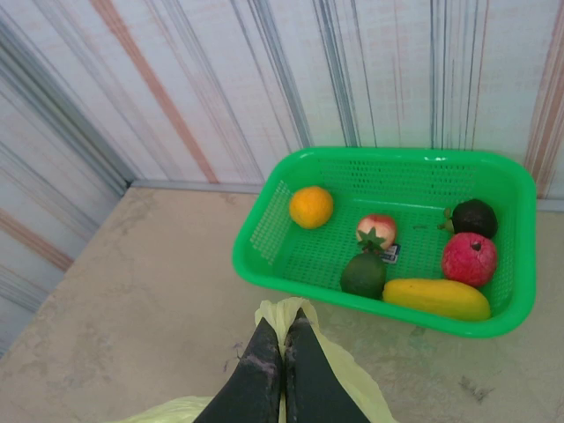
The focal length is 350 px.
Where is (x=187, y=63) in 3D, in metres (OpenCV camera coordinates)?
(-0.155, -0.244, 0.579)

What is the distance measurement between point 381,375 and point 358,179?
30.4cm

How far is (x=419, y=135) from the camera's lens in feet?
1.738

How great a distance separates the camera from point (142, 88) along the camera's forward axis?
2.174 ft

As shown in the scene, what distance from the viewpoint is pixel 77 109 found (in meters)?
0.787

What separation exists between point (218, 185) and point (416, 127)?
458mm

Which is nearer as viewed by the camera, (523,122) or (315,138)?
(523,122)

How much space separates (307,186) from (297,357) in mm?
560

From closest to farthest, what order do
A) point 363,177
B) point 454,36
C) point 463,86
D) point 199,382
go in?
point 454,36 → point 463,86 → point 199,382 → point 363,177

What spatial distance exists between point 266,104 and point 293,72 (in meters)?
0.083

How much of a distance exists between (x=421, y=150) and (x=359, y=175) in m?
0.108

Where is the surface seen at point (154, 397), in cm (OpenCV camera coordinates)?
(-18.6, 28.1, 51.2)

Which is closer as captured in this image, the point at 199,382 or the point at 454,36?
the point at 454,36

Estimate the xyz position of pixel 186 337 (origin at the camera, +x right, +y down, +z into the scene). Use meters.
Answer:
(-0.151, 0.208, 0.559)

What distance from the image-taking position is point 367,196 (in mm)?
606

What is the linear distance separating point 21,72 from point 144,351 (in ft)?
2.020

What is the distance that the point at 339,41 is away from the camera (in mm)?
460

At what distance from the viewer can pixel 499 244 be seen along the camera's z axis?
44.8 cm

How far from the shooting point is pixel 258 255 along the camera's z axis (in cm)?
54.8

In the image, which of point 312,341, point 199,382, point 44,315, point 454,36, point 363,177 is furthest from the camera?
point 44,315

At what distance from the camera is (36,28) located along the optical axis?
2.075ft

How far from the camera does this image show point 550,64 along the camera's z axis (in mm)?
395

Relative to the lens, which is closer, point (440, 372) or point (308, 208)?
point (440, 372)
